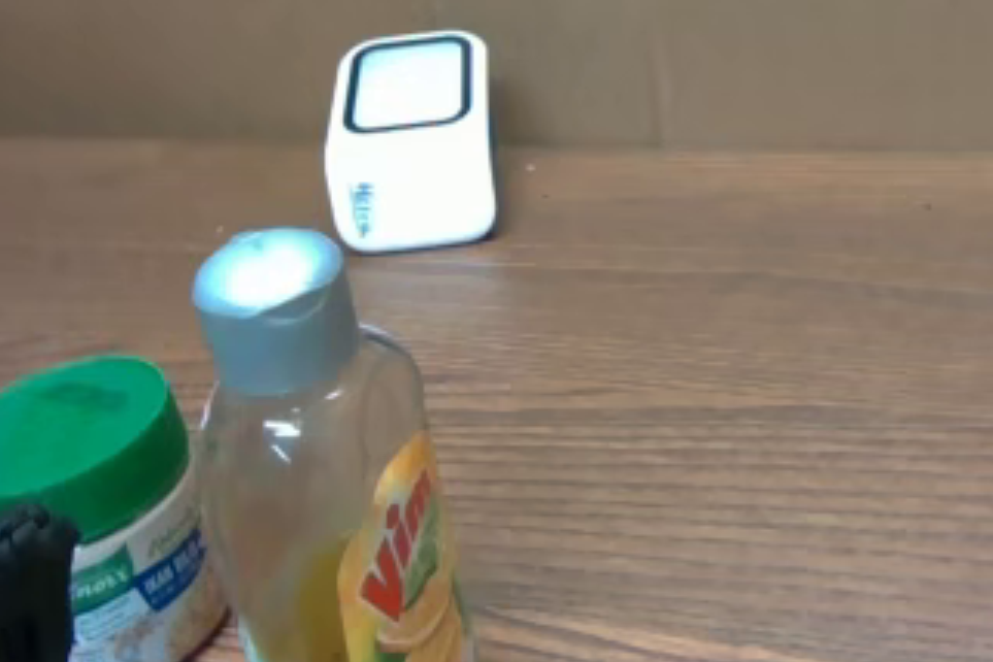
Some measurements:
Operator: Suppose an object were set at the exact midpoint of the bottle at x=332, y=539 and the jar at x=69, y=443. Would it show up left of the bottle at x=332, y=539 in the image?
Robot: yes
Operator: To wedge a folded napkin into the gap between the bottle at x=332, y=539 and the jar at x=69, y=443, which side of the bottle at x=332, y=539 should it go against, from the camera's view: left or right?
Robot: left
